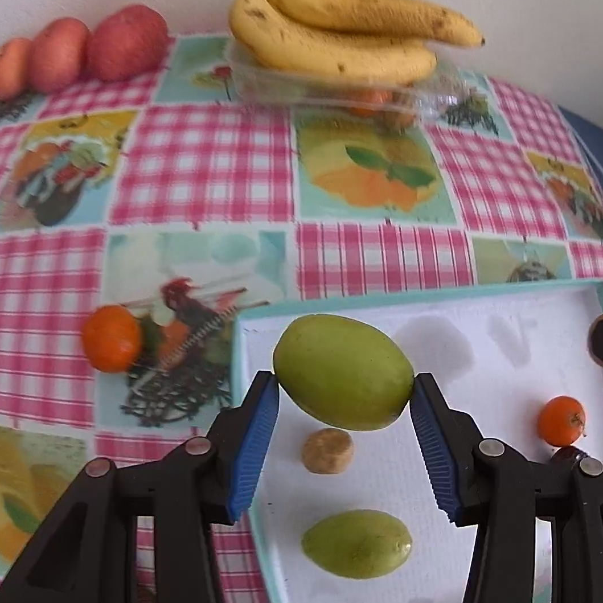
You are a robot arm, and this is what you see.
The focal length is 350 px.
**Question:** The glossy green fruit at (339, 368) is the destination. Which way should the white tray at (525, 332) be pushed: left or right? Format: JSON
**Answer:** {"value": "left"}

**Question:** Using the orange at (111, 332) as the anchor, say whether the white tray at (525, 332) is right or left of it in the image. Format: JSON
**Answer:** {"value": "right"}

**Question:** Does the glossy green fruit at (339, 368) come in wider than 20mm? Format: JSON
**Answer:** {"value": true}

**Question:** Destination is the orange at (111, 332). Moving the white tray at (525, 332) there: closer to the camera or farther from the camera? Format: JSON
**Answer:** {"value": "closer"}

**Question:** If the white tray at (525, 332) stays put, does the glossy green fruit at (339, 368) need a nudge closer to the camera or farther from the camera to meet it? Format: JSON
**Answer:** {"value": "farther"}

